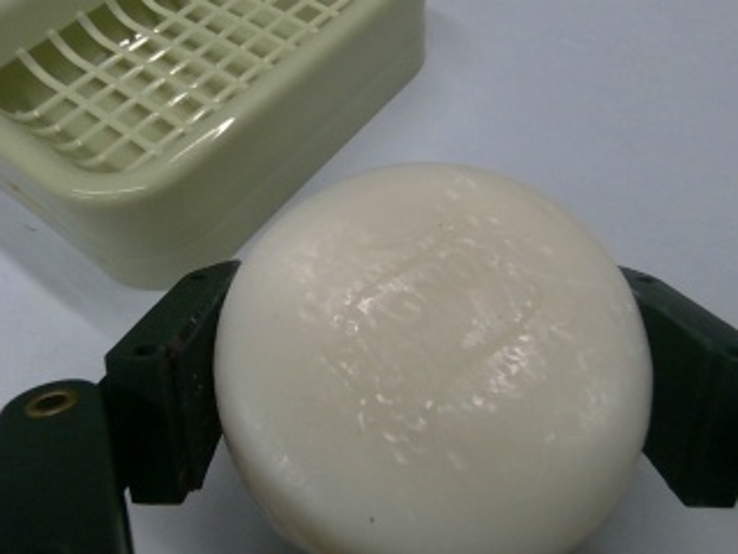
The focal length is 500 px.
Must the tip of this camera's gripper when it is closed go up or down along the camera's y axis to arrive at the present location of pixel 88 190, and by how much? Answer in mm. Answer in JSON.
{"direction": "up", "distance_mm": 23}

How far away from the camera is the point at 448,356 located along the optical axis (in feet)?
0.21

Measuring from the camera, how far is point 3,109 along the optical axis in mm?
129

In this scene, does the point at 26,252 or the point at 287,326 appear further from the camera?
the point at 26,252

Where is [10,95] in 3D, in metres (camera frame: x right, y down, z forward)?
(-0.094, -0.048, 0.132)

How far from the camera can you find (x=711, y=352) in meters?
0.07

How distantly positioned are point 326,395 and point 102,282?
0.09m

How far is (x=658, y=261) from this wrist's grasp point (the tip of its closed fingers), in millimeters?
66

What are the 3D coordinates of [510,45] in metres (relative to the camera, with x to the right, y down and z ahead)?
(0.047, -0.077, 0.166)

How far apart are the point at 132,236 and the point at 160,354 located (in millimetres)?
49

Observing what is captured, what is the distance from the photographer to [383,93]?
0.15m

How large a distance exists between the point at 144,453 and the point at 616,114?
15.3 centimetres

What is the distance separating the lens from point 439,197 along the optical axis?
0.08 meters

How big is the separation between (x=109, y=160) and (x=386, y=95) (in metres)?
0.08

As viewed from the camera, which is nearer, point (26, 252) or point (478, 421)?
point (478, 421)

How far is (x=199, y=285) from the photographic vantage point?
3.40 inches

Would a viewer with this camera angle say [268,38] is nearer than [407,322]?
No

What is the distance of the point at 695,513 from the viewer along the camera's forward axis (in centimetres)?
9.8

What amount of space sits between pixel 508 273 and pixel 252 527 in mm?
71

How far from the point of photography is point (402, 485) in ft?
0.19

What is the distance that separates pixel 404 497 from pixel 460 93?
130 mm

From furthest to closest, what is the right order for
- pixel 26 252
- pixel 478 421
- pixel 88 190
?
pixel 26 252 → pixel 88 190 → pixel 478 421

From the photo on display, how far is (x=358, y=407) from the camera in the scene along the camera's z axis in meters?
0.06

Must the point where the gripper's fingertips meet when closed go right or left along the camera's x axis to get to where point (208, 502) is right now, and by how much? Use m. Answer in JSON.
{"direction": "left", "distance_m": 0.042}

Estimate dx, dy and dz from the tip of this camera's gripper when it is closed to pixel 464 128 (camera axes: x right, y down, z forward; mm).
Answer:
(19, -51, 36)

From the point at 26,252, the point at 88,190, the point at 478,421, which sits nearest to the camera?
the point at 478,421

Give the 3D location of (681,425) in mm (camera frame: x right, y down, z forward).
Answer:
(45, 22, 72)
